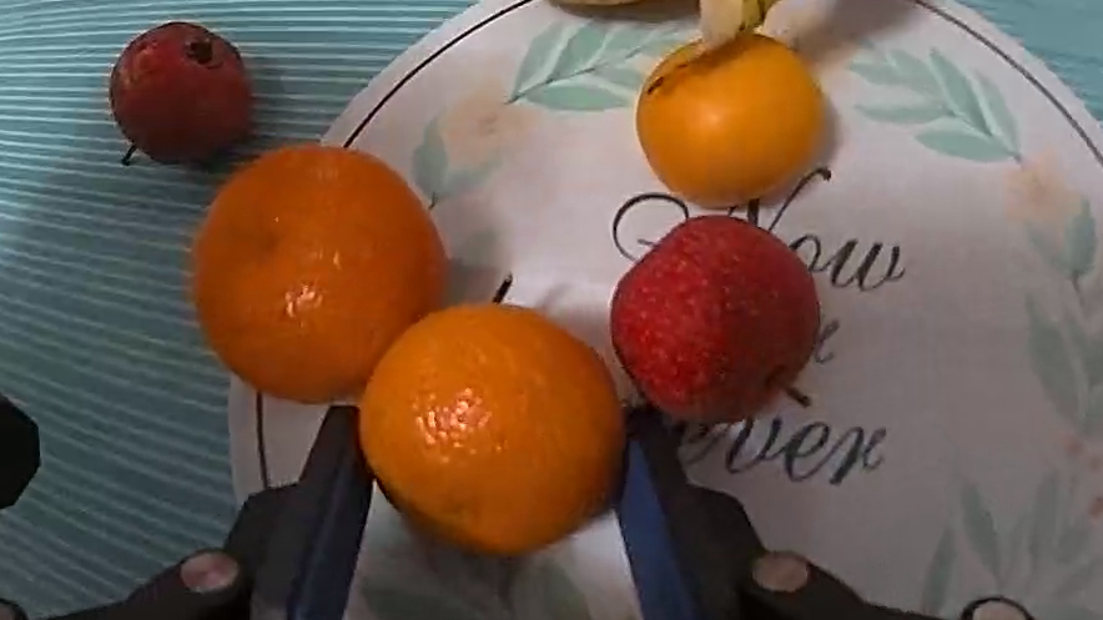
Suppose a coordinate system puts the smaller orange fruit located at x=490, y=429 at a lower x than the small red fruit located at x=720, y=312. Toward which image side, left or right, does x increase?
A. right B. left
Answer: A. right
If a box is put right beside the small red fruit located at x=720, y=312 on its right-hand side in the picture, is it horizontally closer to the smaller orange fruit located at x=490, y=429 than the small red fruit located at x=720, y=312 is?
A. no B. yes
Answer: A. no
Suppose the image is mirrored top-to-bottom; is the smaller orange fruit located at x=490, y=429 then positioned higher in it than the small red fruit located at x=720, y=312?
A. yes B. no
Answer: A. yes
